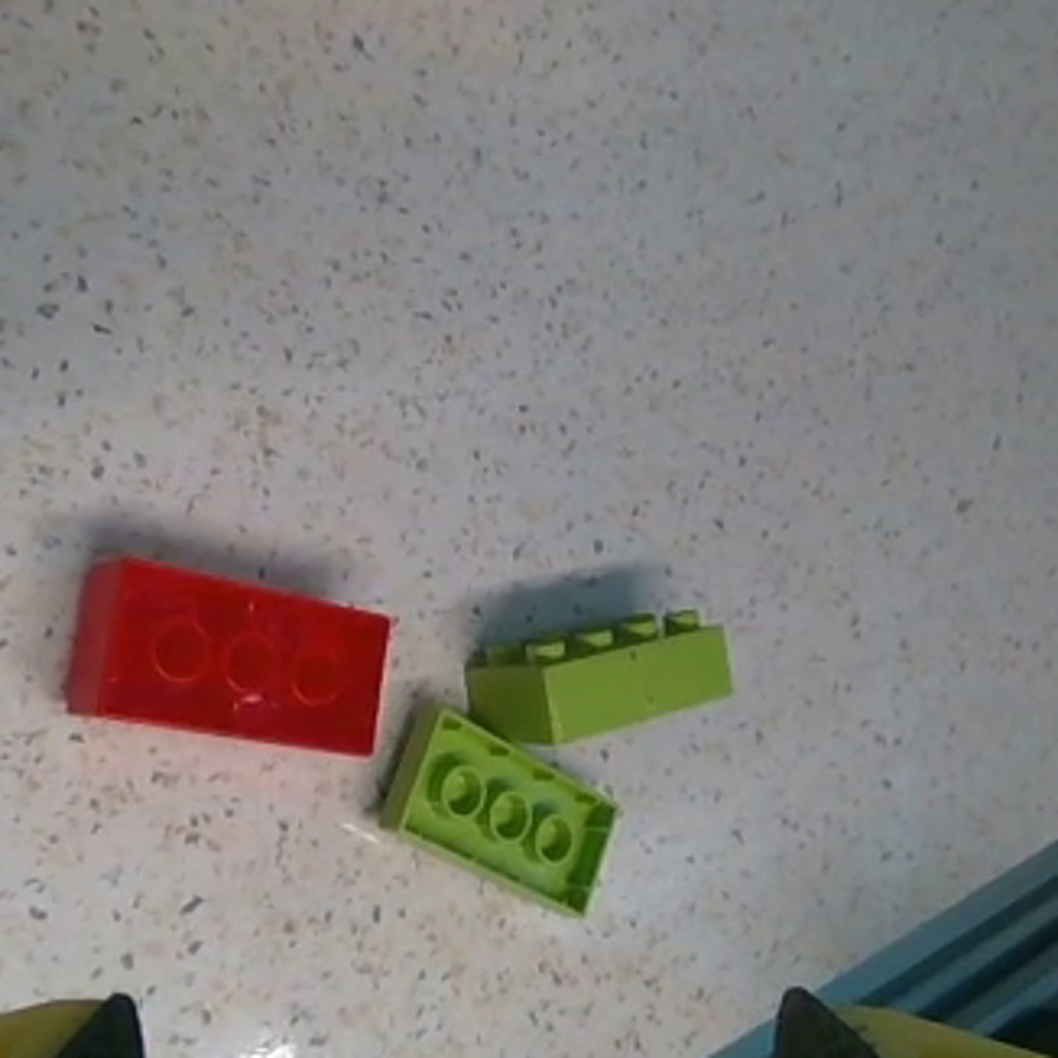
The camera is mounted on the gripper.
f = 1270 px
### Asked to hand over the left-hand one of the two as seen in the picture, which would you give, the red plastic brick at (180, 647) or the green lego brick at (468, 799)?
The red plastic brick.

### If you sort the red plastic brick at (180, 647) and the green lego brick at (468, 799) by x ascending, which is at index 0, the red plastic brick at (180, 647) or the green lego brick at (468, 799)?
The red plastic brick.

